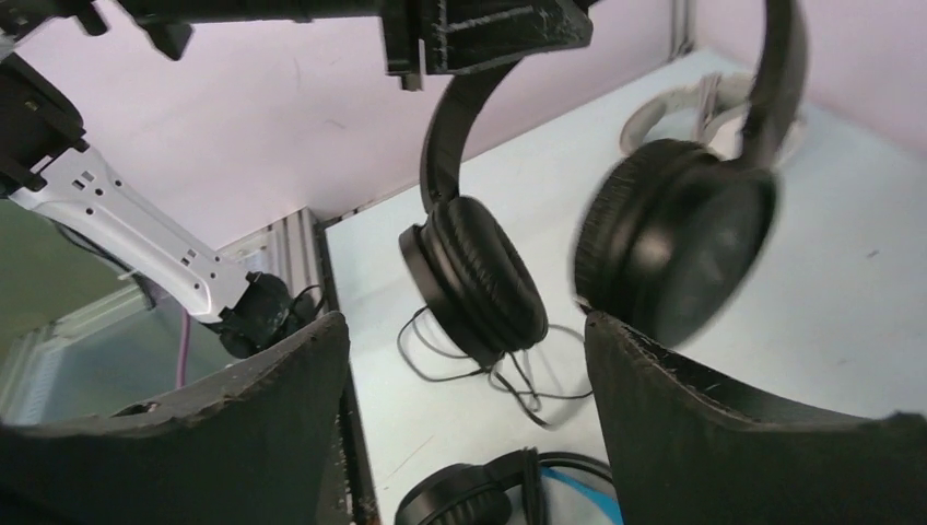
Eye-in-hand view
Input: Horizontally in the photo, is the path from the white headphones at pixel (719,95) to the small thin black headphones at pixel (458,498) to the right or to the left? Answer in JSON.
Output: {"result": "left"}
Input: So in this shot, is the earcup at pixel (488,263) right or left of the white headphones at pixel (719,95)? Answer in JSON.
Output: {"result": "left"}
Input: If the small thin black headphones at pixel (458,498) stays put, does the earcup need a nudge closer to the camera or farther from the camera to meet it? Answer in JSON.
Output: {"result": "farther"}
Input: Image question: is the small thin black headphones at pixel (458,498) up or down from the white headphones at pixel (719,95)? Answer in JSON.
Output: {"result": "down"}
